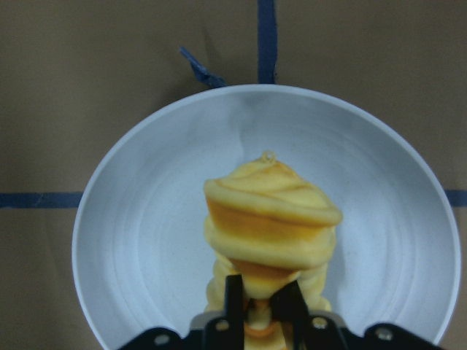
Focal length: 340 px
In the tool frame, the plate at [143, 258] is offset from the fingertips by 67 mm left, 2 mm up and 45 mm forward.
